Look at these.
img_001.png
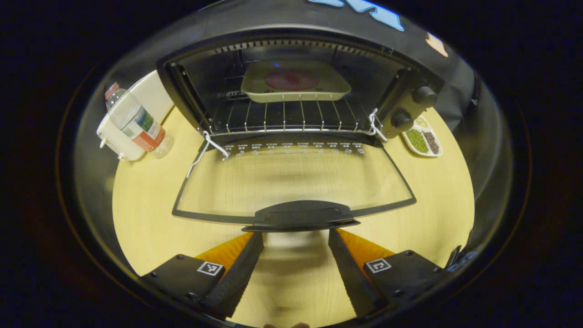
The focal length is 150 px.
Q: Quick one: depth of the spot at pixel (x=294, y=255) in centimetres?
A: 14.8
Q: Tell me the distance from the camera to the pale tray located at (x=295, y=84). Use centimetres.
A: 18.5
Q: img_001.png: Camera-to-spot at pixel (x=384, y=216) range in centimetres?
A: 17.0
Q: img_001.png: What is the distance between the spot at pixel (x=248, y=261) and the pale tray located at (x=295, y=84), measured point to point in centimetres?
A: 24.9
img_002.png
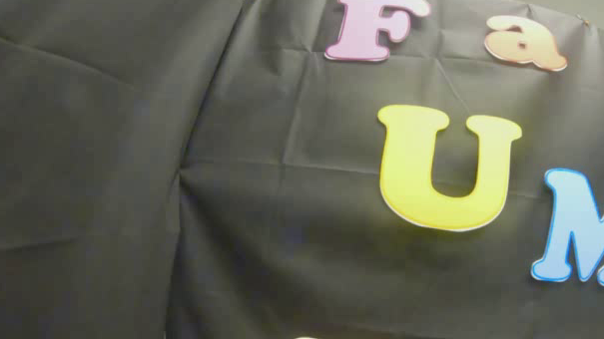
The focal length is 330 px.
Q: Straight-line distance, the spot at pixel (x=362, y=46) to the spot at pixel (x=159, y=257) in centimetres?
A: 87.8
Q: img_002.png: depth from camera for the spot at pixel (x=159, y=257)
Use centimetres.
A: 74.1
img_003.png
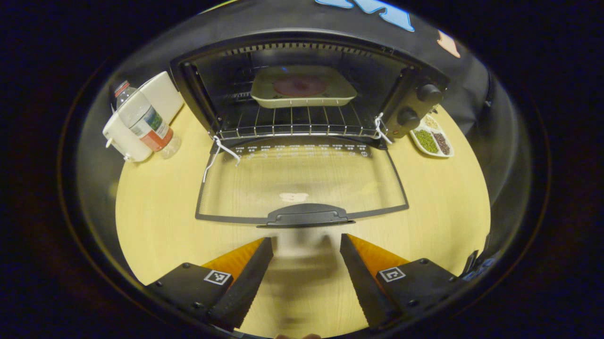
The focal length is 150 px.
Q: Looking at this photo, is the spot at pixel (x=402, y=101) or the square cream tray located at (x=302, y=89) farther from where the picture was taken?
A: square cream tray located at (x=302, y=89)
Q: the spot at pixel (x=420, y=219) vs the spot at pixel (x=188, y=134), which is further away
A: spot at pixel (x=188, y=134)
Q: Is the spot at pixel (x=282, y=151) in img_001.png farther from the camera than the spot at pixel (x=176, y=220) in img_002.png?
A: no
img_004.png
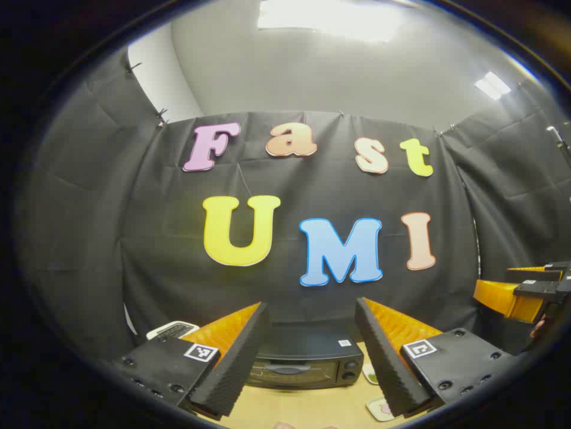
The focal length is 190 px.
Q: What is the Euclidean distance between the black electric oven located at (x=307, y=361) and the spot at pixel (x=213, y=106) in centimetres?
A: 344.4
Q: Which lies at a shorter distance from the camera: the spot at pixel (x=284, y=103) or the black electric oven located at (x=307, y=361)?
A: black electric oven located at (x=307, y=361)
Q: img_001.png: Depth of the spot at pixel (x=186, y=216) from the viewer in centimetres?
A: 15.7
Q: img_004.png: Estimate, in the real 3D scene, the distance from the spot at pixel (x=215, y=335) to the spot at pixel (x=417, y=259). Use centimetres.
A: 93.3
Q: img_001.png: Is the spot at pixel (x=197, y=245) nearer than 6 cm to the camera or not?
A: no
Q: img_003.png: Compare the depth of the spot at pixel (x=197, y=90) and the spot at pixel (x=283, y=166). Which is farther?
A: spot at pixel (x=283, y=166)
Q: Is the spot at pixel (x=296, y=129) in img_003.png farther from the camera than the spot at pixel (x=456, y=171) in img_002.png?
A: no
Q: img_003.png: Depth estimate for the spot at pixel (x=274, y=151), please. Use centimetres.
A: 23.0
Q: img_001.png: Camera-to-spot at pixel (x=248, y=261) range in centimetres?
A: 9.1
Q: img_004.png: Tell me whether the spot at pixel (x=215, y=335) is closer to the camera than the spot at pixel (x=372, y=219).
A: yes
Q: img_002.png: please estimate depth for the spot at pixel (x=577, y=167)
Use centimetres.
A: 61.3
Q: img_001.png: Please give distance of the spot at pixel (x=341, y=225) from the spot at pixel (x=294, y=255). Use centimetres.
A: 8.4
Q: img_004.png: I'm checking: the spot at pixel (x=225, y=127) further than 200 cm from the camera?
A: no
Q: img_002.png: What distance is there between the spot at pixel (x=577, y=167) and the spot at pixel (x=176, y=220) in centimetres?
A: 109.6
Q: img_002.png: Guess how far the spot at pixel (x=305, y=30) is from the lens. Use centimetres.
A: 94.7
